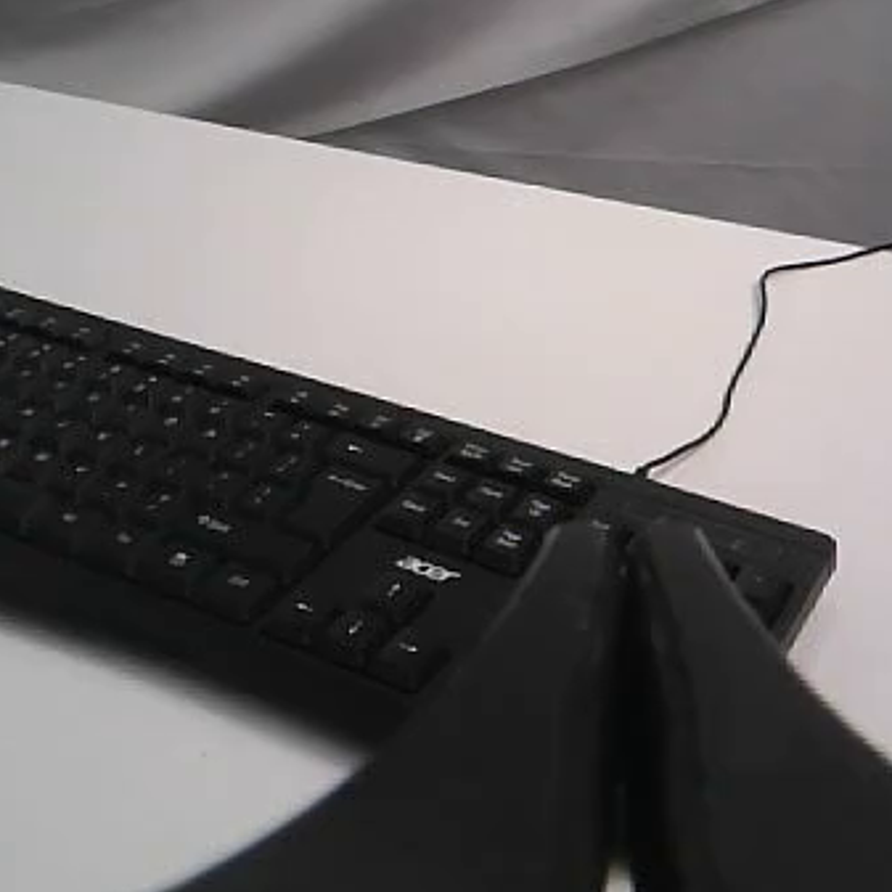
Input: The gripper needs to line up with the keyboard at pixel (x=157, y=469); what side-to-side move does that take (m)? Reply in plain English.
Output: Looks like 0.157 m to the left.
Input: Along the gripper's forward direction, how far do the fingertips have left to the keyboard at pixel (x=157, y=469) (m)? Reply in plain English.
Output: That'd be 0.317 m.
